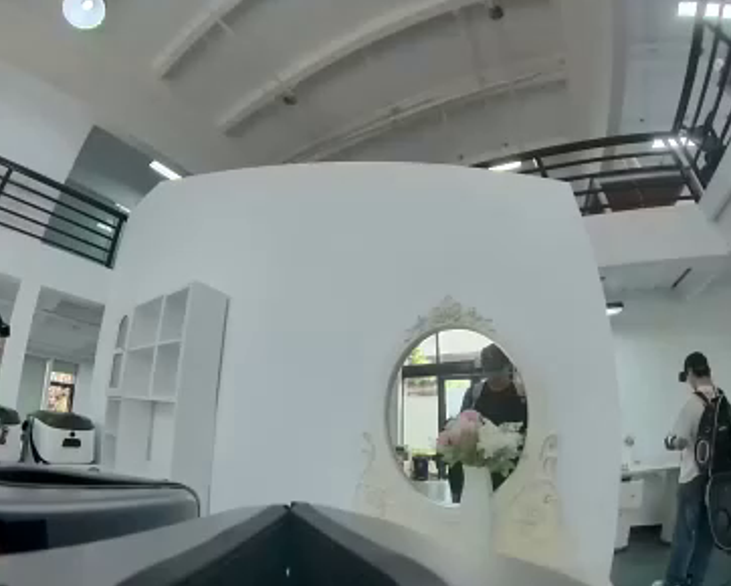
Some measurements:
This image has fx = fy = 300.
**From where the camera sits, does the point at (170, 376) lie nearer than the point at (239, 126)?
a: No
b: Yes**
b

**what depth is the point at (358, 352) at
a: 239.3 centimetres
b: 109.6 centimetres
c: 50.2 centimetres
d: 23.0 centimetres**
b

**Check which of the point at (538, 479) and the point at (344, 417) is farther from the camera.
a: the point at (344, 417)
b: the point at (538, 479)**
a

